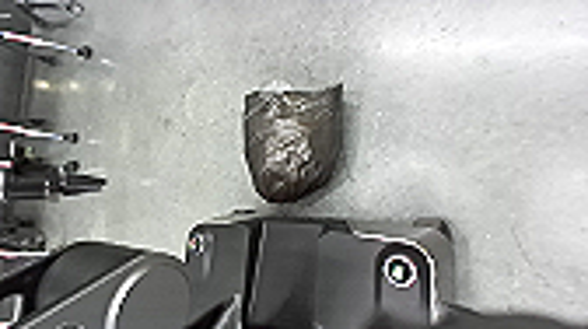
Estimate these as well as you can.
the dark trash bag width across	10 inches
